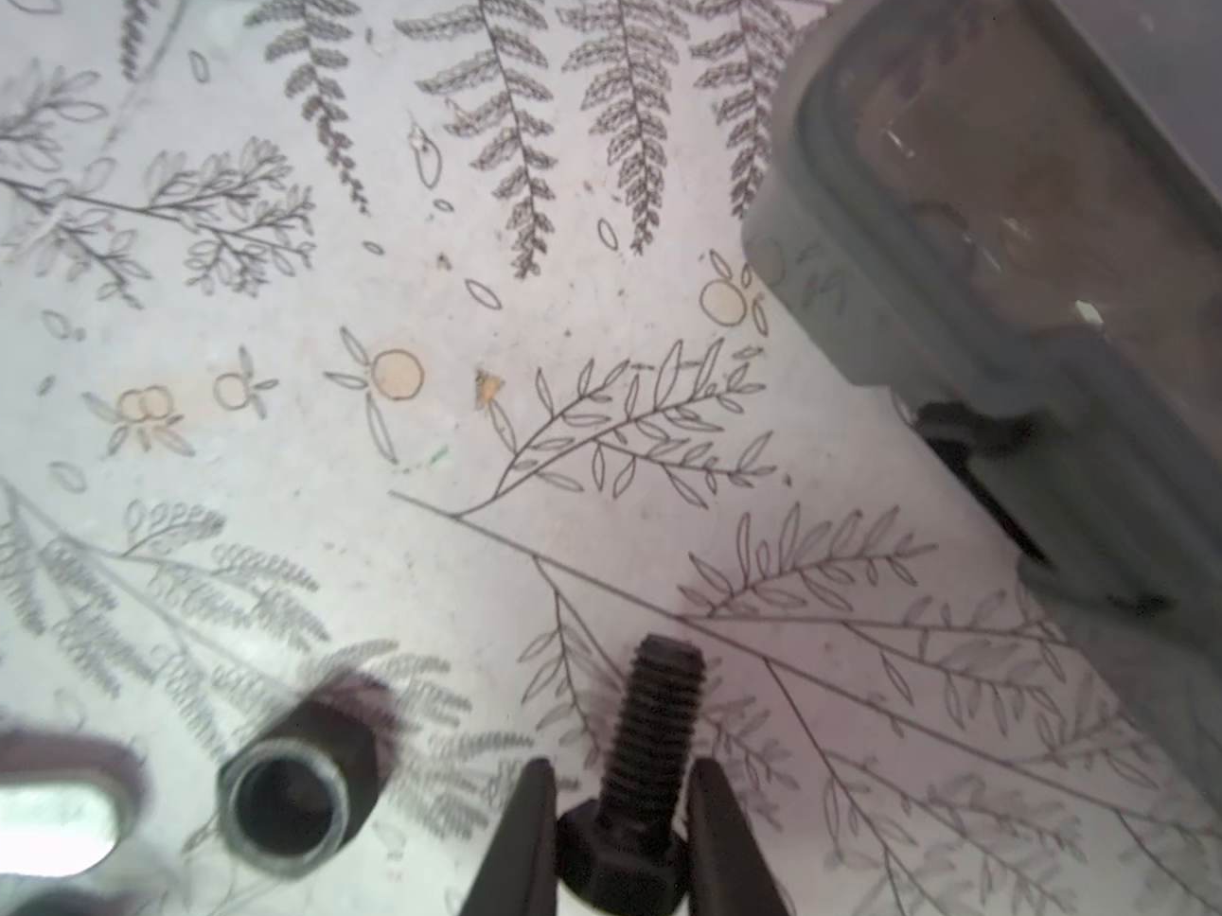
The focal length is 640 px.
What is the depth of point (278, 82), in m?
0.106
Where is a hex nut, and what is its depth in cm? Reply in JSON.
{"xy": [298, 788], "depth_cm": 10.3}
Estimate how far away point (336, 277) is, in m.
0.107
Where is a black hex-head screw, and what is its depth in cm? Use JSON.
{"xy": [620, 851], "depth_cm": 8.4}
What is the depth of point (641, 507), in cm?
10.9
